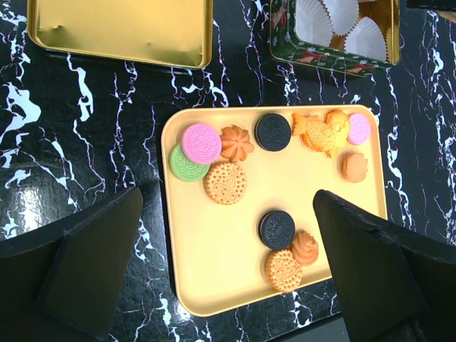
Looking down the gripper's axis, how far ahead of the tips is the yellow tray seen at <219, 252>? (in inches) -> 2.3
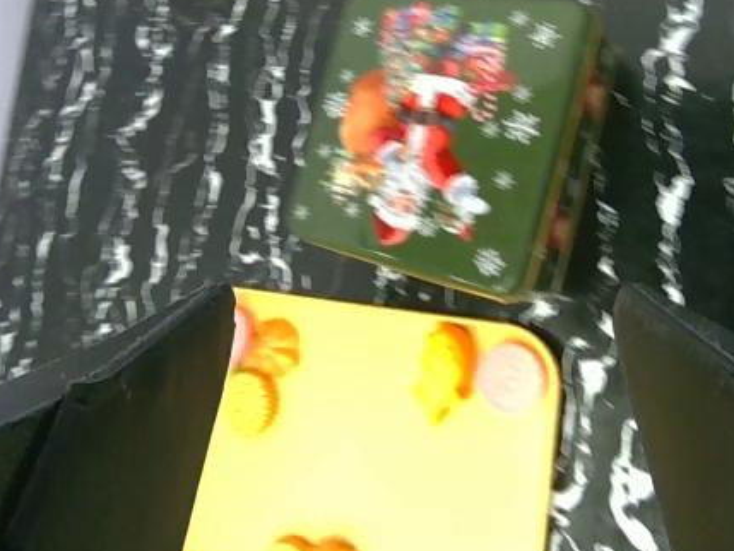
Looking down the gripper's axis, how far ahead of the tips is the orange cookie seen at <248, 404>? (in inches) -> 5.1
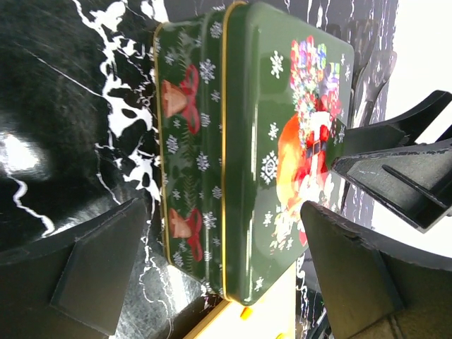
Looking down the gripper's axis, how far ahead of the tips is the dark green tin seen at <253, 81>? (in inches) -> 1.2
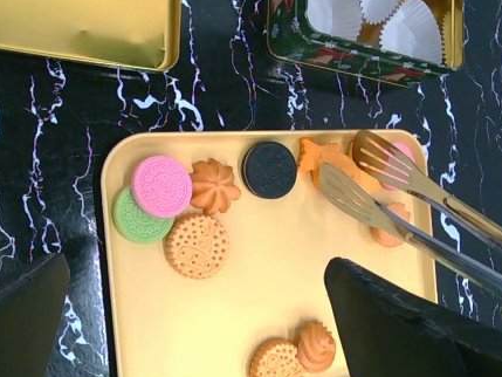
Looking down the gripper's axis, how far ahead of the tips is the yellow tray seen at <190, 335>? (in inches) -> 2.6
